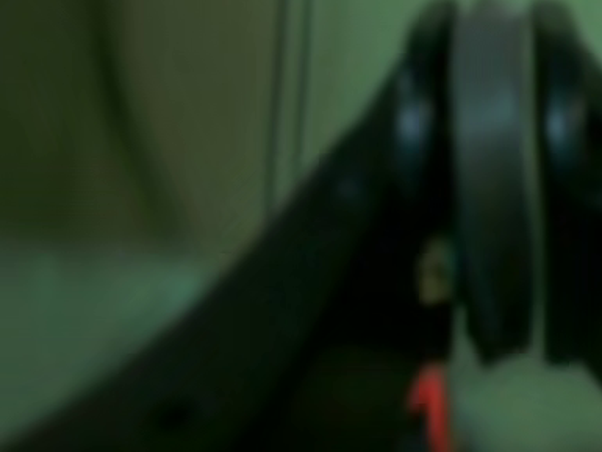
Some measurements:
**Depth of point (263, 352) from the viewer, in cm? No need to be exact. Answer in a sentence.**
The camera sees point (263, 352) at a depth of 7 centimetres.

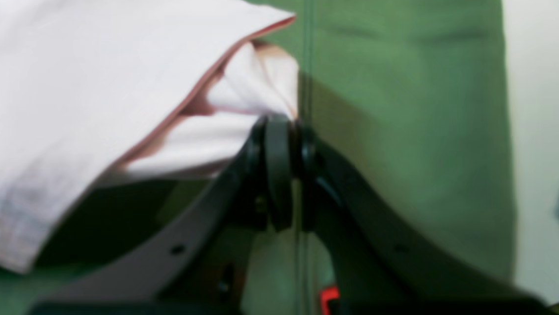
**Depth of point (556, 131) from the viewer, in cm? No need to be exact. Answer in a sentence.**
The camera sees point (556, 131) at a depth of 24 centimetres.

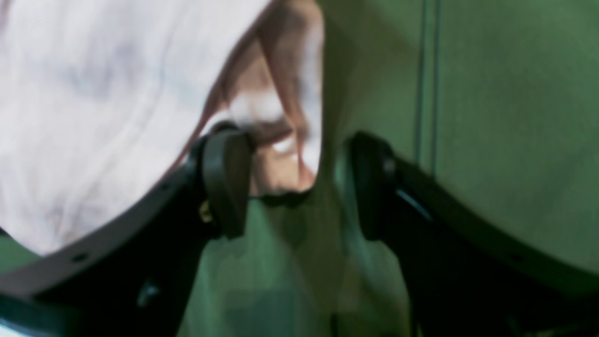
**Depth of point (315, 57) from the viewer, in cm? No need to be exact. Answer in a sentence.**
The camera sees point (315, 57) at a depth of 9 centimetres.

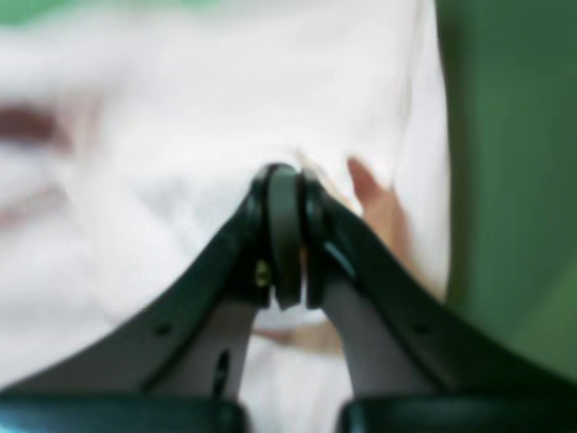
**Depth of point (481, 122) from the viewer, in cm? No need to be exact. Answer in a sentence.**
The camera sees point (481, 122) at a depth of 18 centimetres.

